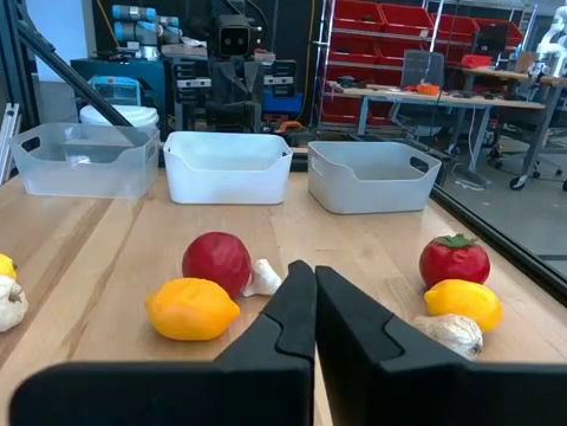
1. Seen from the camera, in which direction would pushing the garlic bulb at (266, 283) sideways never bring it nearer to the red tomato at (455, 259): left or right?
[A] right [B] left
[B]
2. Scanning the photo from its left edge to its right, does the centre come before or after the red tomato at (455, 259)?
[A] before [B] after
[A]
